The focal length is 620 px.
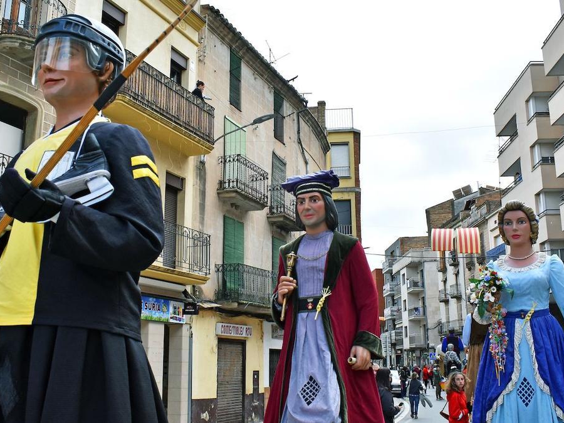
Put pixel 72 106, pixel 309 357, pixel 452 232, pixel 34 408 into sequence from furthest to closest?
pixel 452 232, pixel 309 357, pixel 72 106, pixel 34 408

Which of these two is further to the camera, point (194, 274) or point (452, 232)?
point (452, 232)

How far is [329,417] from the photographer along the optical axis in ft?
12.4

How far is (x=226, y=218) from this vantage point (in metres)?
20.6

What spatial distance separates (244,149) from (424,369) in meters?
26.8

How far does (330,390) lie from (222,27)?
18841 millimetres

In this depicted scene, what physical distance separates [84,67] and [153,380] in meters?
1.27

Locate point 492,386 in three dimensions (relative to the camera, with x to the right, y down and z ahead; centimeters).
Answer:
(154, 128, 460)

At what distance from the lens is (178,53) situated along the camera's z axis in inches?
731

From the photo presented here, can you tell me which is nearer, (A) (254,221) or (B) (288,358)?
(B) (288,358)

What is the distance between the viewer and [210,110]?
19021 mm

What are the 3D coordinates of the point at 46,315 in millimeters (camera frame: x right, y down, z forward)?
(-787, 347, 2053)

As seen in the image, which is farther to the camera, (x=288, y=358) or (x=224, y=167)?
(x=224, y=167)

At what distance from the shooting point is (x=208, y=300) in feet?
63.1

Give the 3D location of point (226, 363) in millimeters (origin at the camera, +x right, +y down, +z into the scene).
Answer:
(-1820, 4969, 20345)

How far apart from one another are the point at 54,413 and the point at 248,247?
2030cm

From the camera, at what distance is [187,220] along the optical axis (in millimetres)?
18220

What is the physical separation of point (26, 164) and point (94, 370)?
900 millimetres

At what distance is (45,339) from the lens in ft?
6.65

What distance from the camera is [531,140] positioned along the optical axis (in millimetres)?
35188

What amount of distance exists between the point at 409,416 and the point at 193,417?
7728mm

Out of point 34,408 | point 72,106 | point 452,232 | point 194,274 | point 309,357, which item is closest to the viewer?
point 34,408

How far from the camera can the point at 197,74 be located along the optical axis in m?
19.6
